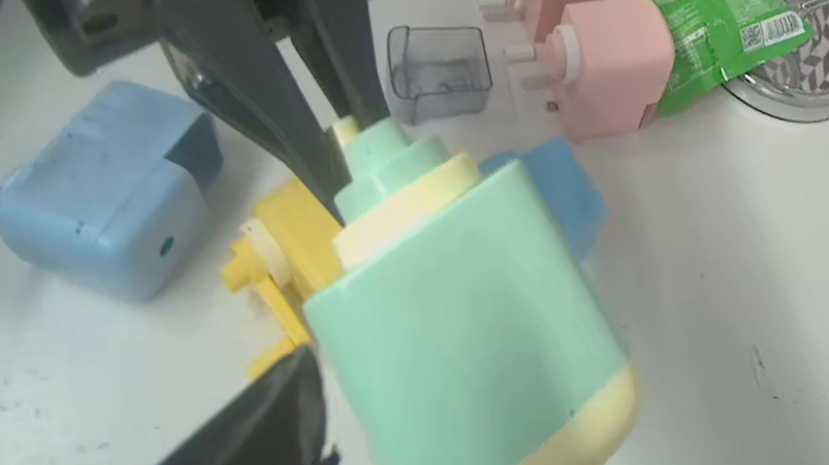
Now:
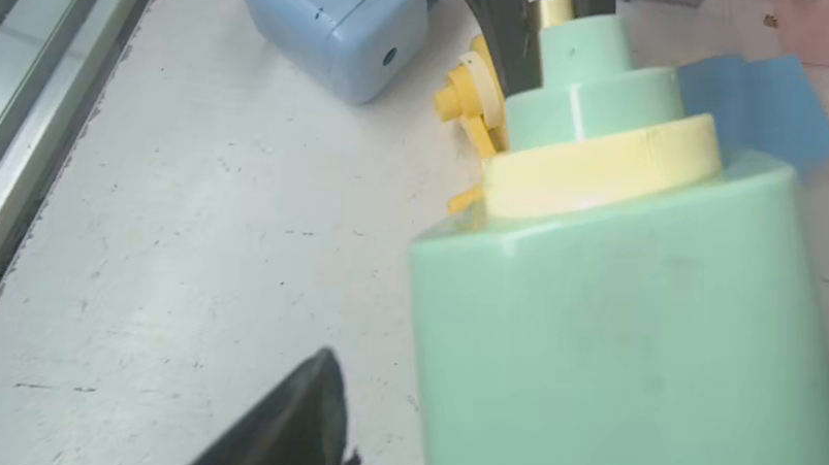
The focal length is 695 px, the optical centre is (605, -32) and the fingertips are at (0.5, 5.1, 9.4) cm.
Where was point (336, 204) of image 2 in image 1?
[131, 406]
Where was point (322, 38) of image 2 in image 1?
[89, 249]
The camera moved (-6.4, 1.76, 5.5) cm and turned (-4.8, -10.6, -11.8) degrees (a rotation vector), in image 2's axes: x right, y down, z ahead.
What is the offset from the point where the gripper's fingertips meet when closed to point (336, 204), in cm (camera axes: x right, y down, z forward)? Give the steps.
Match in image 1: (131, 406)
Lens distortion: small
With the camera's turn undone = (131, 406) rotated by (4.8, 10.6, 11.8) degrees = (253, 212)
Parallax in x = 253 − 336 = -83 px
Pixels from centre = 253 − 605 = -352 px
Depth = (focal length × move right − pixels from centre × move ahead) / parallax = (695 × (-6.4) − (-352) × 5.5) / (-83) = (-4448 − (-1936)) / (-83) = -2512 / (-83) = 30.3 cm
Right of the camera ≈ -11.8 cm
Down from the camera ≈ 9.6 cm
From the fingertips = (right, down, depth) − fingertips = (-11.8, 9.6, 30.3) − (0.5, 5.1, 9.4) = (-12.3, 4.5, 20.9) cm
Between the fingers? no
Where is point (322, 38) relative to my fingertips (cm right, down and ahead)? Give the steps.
Match in image 1: (89, 249)
Lens distortion: small
With the camera's turn undone = (89, 249) rotated by (4.8, 10.6, 11.8) degrees = (241, 73)
Parallax in x = 241 − 322 = -81 px
Pixels from centre = 241 − 605 = -364 px
Depth = (focal length × move right − pixels from centre × move ahead) / parallax = (695 × (-6.4) − (-364) × 5.5) / (-81) = (-4448 − (-2002)) / (-81) = -2446 / (-81) = 30.2 cm
Right of the camera ≈ -12.4 cm
Down from the camera ≈ 2.9 cm
From the fingertips = (right, down, depth) − fingertips = (-12.4, 2.9, 30.2) − (0.5, 5.1, 9.4) = (-12.9, -2.2, 20.8) cm
Between the fingers? no
